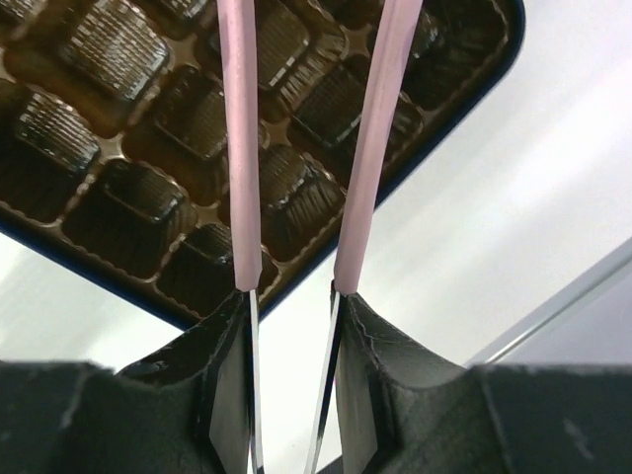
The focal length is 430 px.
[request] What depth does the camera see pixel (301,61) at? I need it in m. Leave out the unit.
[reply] 0.188
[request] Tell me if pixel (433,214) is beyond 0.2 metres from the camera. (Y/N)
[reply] Y
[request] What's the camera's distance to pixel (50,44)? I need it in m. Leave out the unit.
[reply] 0.158
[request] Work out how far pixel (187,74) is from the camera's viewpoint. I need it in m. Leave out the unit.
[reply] 0.180
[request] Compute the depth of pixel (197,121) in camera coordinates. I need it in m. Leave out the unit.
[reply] 0.195
